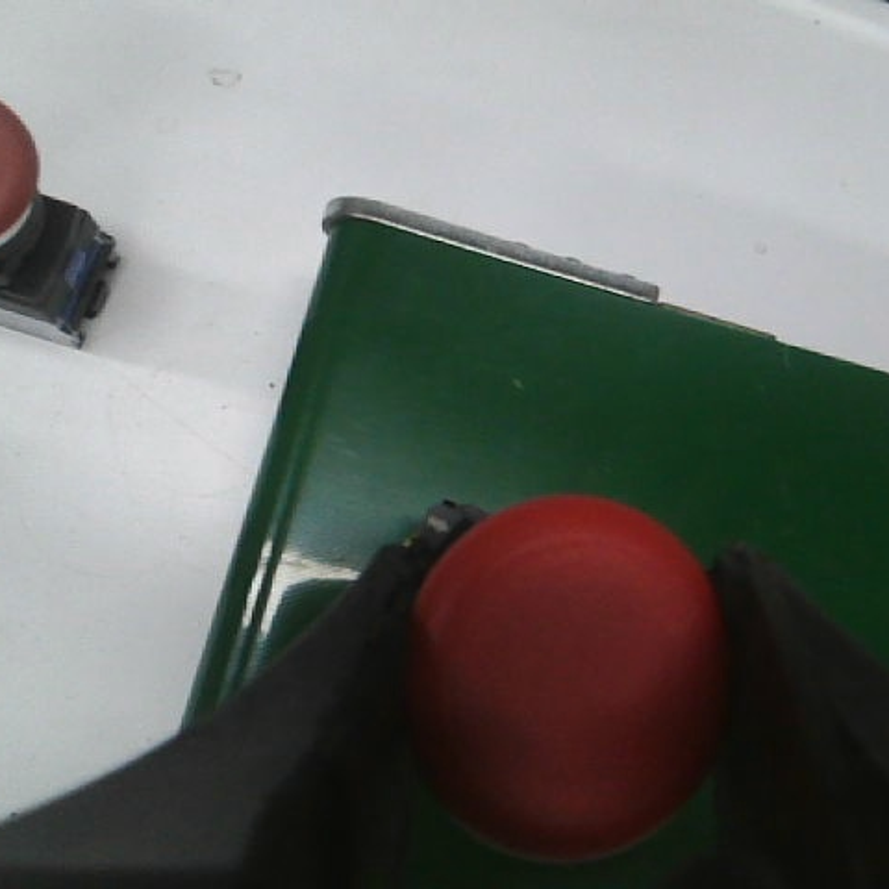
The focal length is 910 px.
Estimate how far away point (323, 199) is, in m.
0.281
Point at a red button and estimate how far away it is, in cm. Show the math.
Location: (565, 671)
Edges: (410, 678), (725, 678)
Size in pixels = 725 - 410 = 315 px
Physical size ≈ 3.7 cm
Distance from the camera = focal length × physical size / size in pixels = 910 × 3.7 / 315 = 10.7 cm
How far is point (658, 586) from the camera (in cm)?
10.9
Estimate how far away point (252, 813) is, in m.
0.063
